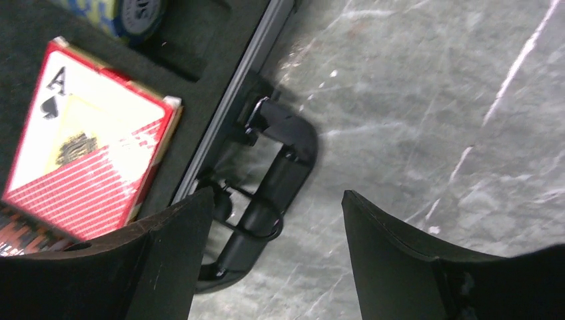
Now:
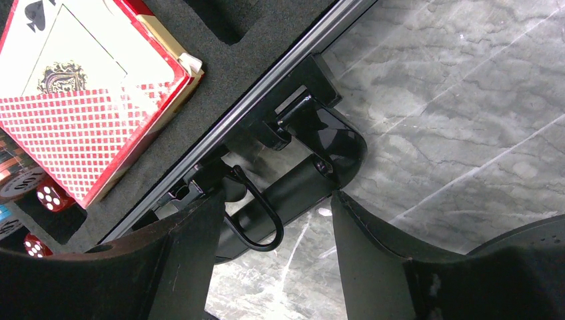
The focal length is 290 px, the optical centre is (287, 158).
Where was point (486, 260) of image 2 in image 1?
on the gripper
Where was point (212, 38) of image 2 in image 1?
moved
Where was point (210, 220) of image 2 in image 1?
on the gripper
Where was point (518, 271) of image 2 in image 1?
on the gripper
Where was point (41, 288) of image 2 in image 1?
on the gripper
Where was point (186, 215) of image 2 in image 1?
on the gripper
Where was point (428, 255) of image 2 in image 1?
on the gripper
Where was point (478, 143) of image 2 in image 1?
out of view
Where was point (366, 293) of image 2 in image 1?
on the gripper
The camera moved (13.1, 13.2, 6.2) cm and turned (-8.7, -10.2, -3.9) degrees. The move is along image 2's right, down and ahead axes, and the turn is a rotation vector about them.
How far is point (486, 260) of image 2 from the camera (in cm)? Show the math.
Match in image 1: it moves with the camera, so can't triangulate
Depth by eye ≈ 3.7 cm
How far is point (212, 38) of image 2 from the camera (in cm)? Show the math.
Match in image 1: it moved, so can't triangulate
Depth by eye ≈ 9.7 cm
